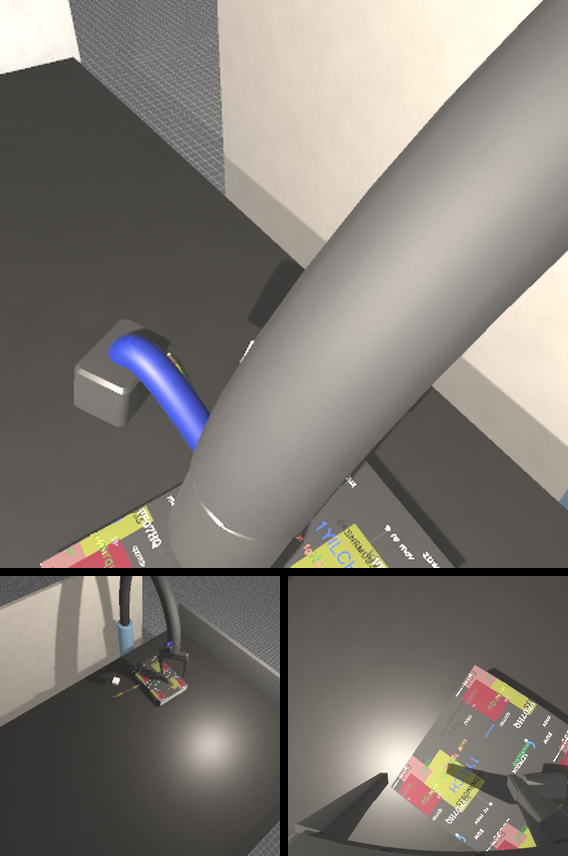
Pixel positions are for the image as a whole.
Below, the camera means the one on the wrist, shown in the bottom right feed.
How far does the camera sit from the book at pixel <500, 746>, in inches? about 8.3 in
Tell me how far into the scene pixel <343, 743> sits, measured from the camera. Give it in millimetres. about 306 mm
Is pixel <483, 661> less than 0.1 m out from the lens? no
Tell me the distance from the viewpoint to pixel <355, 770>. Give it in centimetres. about 29.3 cm
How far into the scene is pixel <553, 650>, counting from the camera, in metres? about 0.240 m
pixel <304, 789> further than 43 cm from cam no
